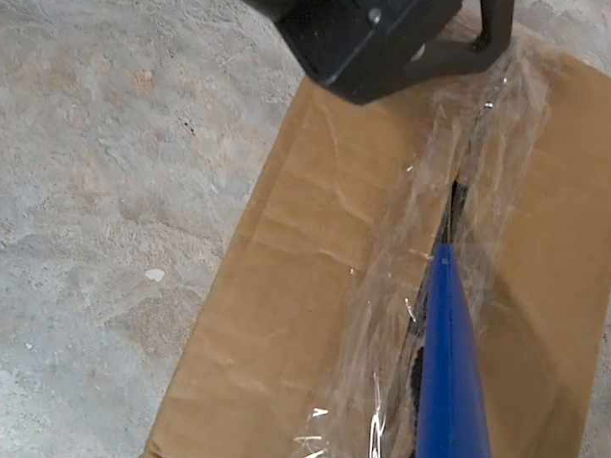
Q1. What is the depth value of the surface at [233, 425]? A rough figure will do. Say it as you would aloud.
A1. Seventeen centimetres

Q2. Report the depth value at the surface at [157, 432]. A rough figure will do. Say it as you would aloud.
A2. Seventeen centimetres

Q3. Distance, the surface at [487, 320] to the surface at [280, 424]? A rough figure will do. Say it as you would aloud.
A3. Seven centimetres

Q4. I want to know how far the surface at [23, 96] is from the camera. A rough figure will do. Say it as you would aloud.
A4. Thirty-six centimetres

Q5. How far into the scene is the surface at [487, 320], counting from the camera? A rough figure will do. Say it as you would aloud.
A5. Eighteen centimetres

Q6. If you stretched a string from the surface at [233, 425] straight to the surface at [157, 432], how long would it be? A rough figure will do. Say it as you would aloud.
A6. Two centimetres

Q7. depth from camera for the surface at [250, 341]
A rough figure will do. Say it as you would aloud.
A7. Eighteen centimetres

